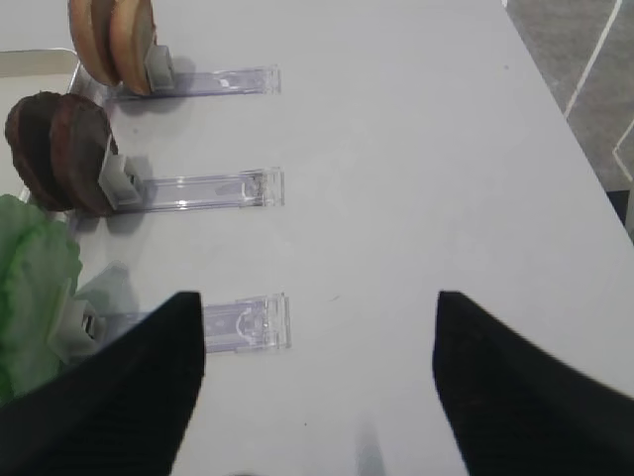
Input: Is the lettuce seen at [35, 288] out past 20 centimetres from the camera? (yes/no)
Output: Yes
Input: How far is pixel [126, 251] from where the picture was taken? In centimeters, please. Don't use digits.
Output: Thirty-five centimetres
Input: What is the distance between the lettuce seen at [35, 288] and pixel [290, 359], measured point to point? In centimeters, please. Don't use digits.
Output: Fifteen centimetres
